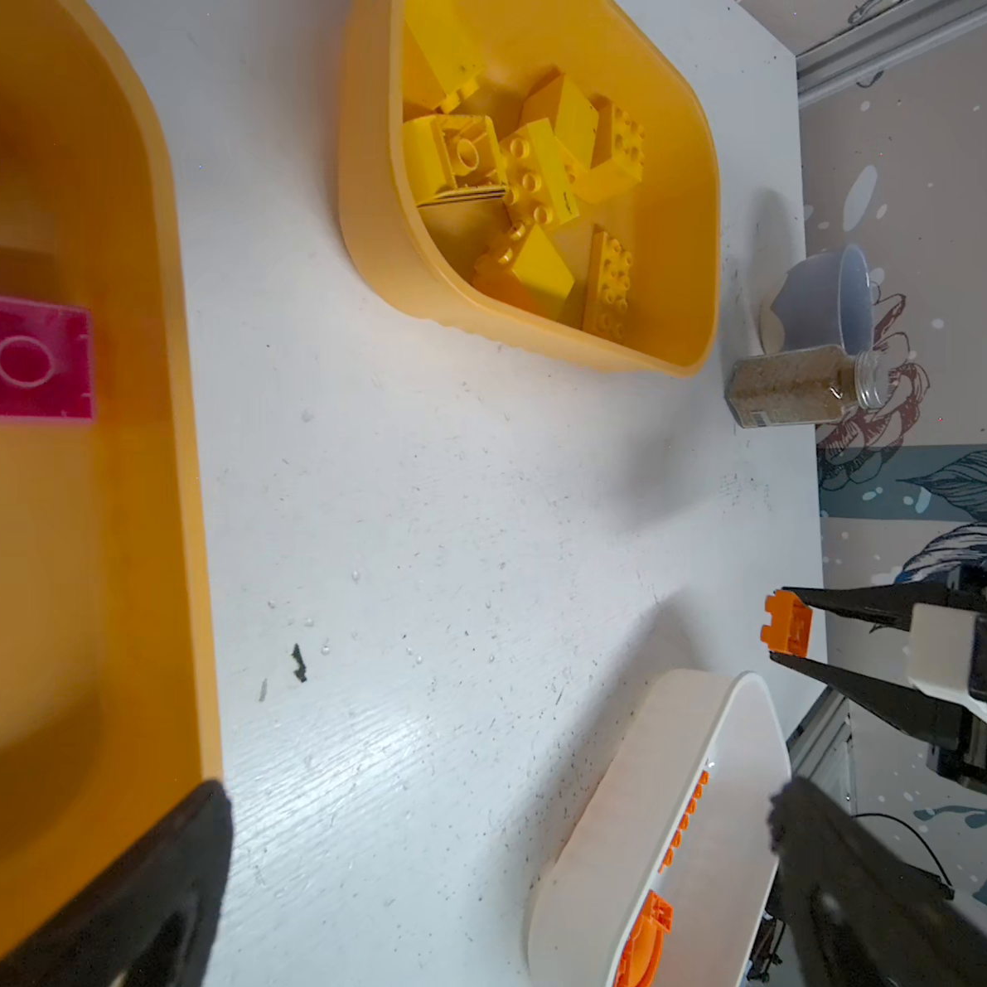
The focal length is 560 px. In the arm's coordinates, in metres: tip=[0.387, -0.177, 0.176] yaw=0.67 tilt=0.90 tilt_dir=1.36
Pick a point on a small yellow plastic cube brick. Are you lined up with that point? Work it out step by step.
Small yellow plastic cube brick: at (524, 274)
Where the gripper would land if it went straight down: (195, 649)
Error right in the image ≈ 0.134 m
Error up in the image ≈ 0.159 m
Image right, in the arm's axes = (cos(yaw), sin(yaw)) = (cos(0.67), sin(0.67)) = (0.784, 0.621)
Image up, in the arm's axes = (-sin(yaw), cos(yaw)) = (-0.621, 0.784)
Move = error right × image right + error up × image up = 0.134 × (0.784, 0.621) + 0.159 × (-0.621, 0.784) = (0.006, 0.208) m
New position = tip + move = (0.387, -0.177) + (0.006, 0.208) = (0.393, 0.031) m
Length of the move = √(0.006² + 0.208²) = 0.208 m
Lined up (within 0.02 m)? 0.208 ≥ 0.02, so no
